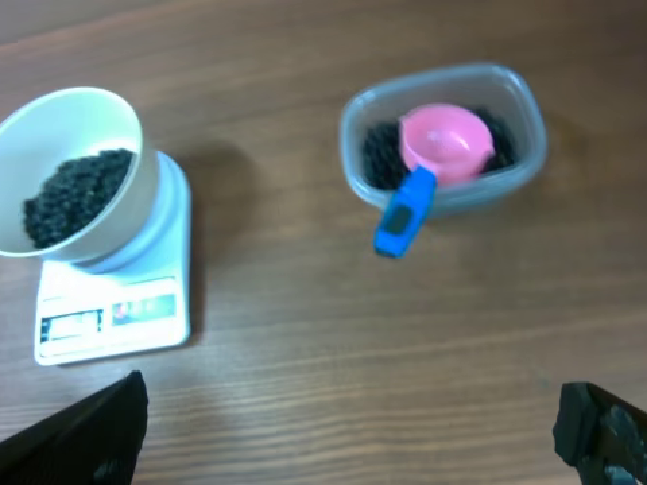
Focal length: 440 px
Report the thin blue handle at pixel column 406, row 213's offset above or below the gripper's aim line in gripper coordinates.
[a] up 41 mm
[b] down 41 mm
b
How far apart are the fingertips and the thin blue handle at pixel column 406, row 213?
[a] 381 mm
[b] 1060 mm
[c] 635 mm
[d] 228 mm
d
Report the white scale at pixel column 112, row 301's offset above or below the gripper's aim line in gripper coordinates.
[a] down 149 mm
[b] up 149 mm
a
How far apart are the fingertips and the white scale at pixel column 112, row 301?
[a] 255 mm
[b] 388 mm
b
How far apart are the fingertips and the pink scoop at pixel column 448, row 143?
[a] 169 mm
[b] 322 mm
b
